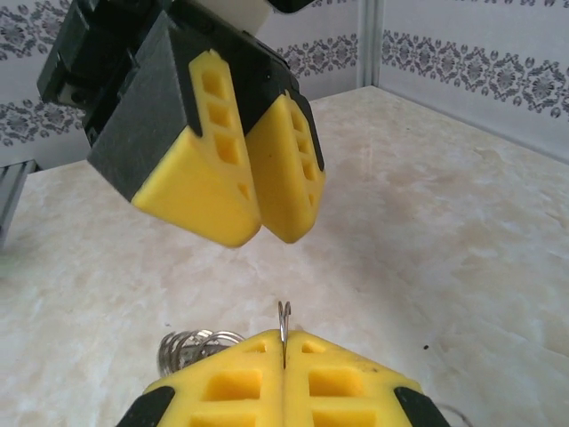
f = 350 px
Checking: how far is the spot at <370, 309> from my camera right now?
a) 12in
b) 7in
=> a) 12in
Checking: how far is the spot at <530, 21> from my camera right now?
a) 5in
b) 19in
c) 10in
d) 3in
=> b) 19in
Checking: how far is the spot at <100, 334> from my camera right now?
a) 7in
b) 3in
c) 4in
d) 12in
=> d) 12in
Checking: how far is the spot at <253, 199> from my camera right now?
a) 3in
b) 1in
c) 5in
d) 2in
=> c) 5in
